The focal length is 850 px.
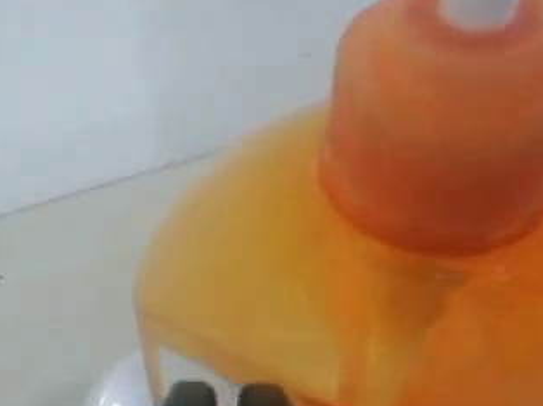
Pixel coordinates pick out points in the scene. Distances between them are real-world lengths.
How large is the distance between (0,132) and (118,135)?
0.058 m

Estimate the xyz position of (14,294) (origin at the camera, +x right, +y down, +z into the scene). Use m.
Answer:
(-0.123, 0.044, 0.403)

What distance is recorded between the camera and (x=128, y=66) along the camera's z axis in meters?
0.390

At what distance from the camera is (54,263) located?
1.364ft

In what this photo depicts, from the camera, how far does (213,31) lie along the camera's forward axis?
39.7 centimetres

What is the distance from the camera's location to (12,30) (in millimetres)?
351

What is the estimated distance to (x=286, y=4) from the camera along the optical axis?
1.324 ft

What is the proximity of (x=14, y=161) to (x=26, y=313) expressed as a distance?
72mm

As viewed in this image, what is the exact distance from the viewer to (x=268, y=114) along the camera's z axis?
45.5 centimetres

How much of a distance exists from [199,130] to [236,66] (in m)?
0.041

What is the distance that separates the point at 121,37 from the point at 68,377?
0.498ft

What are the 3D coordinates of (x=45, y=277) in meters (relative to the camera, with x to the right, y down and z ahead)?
(-0.110, 0.036, 0.410)

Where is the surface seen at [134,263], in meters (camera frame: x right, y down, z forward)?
(-0.068, 0.030, 0.416)

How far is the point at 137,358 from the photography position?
1.221 ft

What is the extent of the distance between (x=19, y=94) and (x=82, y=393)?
0.439 ft

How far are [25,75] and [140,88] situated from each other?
0.186ft

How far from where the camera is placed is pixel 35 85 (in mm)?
375

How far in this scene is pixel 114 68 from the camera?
1.271ft
